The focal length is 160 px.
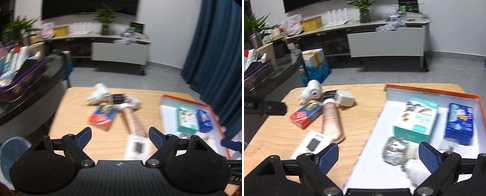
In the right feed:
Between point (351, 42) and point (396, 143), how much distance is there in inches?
46.52

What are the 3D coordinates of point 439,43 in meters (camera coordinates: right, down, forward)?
(0.797, -0.613, 1.549)

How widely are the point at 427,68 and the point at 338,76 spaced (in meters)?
0.83

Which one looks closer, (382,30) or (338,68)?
(382,30)

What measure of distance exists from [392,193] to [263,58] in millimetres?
741

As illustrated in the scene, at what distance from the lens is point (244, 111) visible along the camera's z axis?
0.443 feet

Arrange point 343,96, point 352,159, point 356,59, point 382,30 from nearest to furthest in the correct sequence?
1. point 352,159
2. point 343,96
3. point 382,30
4. point 356,59

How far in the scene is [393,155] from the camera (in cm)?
25.3

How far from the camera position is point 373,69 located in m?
1.54

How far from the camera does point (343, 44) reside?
1530mm

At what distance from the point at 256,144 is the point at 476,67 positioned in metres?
1.84

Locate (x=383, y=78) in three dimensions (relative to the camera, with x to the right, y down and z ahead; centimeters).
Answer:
(15.5, -16.2, 135.7)

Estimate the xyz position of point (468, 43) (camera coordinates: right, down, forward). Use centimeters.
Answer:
(111.6, -62.3, 142.9)

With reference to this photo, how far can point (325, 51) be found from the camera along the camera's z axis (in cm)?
156.3

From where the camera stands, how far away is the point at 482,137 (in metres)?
0.24

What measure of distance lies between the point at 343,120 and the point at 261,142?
0.24m

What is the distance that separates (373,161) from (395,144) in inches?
2.05

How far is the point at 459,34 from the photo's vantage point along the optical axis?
1.40 metres

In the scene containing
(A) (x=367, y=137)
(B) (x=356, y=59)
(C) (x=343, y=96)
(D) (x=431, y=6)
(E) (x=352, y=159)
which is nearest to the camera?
(E) (x=352, y=159)

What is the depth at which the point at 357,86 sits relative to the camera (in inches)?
20.28

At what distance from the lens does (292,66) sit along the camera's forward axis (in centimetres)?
63.9

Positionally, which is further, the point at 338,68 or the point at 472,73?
the point at 338,68

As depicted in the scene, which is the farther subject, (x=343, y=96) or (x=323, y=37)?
(x=323, y=37)
